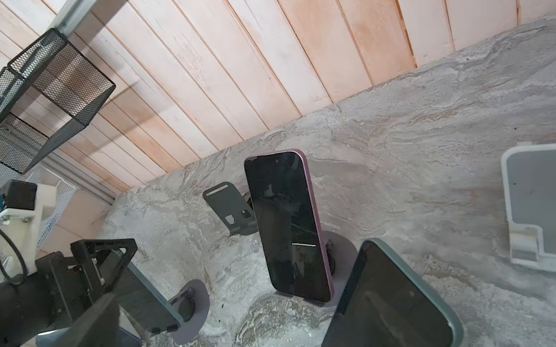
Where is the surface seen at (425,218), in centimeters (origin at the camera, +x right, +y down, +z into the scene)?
(15.5, 4.4, 32.6)

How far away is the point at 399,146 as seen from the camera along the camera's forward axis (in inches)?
15.32

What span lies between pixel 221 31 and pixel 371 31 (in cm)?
23.7

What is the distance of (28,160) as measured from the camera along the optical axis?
0.58 m

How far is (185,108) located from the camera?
56.8 cm

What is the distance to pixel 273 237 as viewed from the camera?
297 millimetres

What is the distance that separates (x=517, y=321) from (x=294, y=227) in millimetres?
181

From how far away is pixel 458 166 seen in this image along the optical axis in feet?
1.11

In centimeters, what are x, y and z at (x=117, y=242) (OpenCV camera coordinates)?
(-18.8, 7.5, 30.0)

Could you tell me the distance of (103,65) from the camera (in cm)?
50.2

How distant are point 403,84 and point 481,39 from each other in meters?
0.11

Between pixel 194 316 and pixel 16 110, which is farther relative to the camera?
pixel 16 110

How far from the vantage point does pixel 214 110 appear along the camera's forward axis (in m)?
0.57

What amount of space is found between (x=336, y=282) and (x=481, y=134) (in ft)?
0.74

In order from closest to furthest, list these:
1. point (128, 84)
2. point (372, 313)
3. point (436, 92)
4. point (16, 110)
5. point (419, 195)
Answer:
point (372, 313) < point (419, 195) < point (436, 92) < point (128, 84) < point (16, 110)

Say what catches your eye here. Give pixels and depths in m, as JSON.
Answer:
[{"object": "tilted phone", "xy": [394, 319], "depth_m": 0.084}]

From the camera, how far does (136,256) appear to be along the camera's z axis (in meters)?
0.58

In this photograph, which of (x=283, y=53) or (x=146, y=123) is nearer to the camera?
(x=283, y=53)
